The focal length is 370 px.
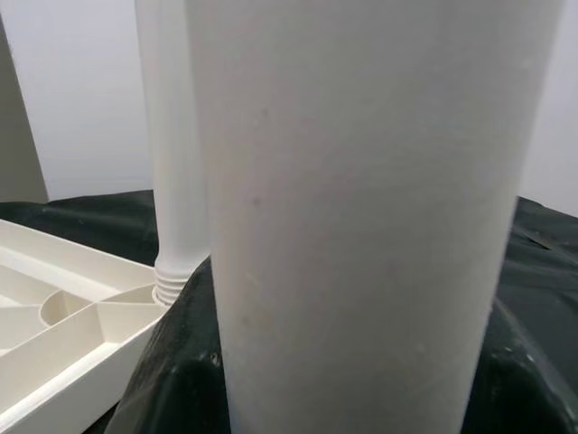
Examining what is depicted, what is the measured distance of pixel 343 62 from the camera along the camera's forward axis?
43mm

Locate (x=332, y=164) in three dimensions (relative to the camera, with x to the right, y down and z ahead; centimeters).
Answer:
(0.6, -0.6, 4.7)

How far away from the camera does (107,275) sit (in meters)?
0.31

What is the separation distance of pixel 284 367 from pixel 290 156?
0.101 feet

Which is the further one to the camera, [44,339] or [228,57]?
[44,339]

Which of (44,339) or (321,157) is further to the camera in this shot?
(44,339)

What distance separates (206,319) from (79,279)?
0.30 metres

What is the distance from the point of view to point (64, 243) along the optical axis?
1.041 ft

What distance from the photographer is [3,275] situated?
0.31 metres

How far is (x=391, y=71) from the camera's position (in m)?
0.04

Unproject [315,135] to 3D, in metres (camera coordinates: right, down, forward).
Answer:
(0.003, -0.010, 0.046)

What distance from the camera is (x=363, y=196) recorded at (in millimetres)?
48

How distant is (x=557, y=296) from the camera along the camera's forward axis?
33.1cm

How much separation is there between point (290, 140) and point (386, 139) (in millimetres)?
12

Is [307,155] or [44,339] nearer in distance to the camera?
[307,155]

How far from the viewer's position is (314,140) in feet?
0.15

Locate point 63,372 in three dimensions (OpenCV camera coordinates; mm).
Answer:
(-141, 100, 227)

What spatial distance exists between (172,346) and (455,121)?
0.05 metres

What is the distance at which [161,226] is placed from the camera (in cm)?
22.5
